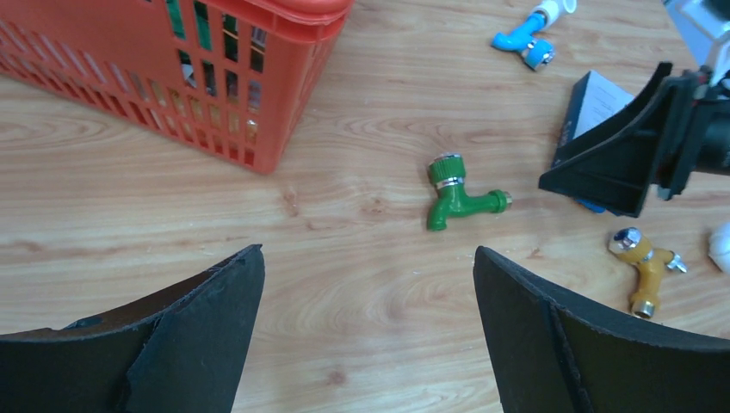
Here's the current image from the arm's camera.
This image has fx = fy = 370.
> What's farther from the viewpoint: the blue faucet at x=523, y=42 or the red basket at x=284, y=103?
the blue faucet
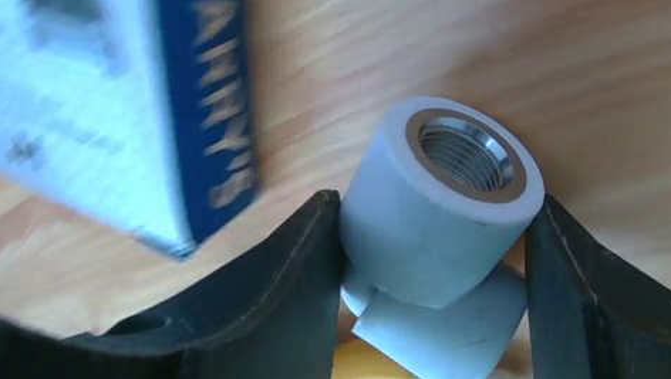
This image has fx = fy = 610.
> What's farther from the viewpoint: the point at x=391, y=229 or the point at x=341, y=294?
the point at x=341, y=294
